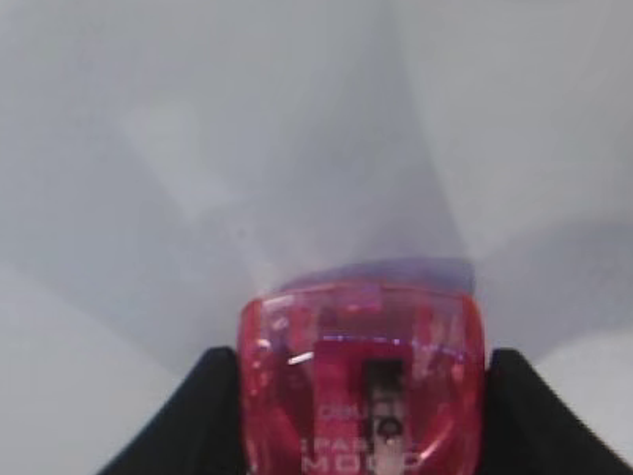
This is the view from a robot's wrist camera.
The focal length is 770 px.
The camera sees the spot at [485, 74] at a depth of 11.0 centimetres.
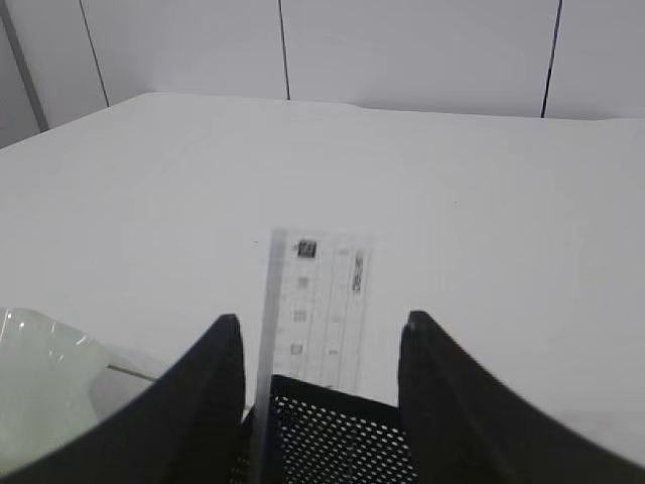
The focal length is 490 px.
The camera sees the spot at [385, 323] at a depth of 34.0 centimetres.
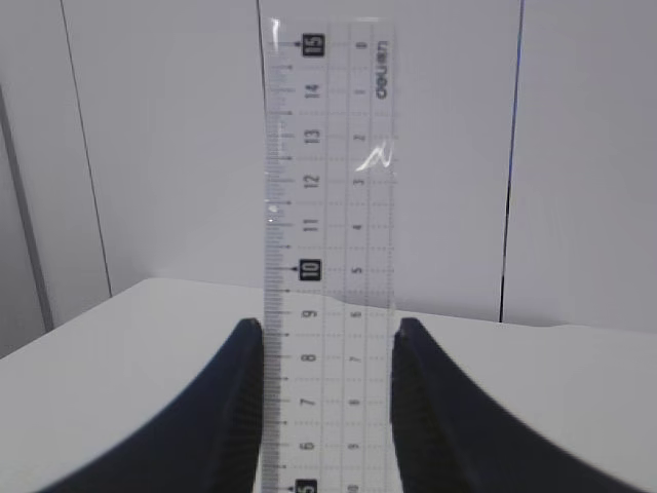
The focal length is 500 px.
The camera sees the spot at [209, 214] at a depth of 97.8 centimetres.
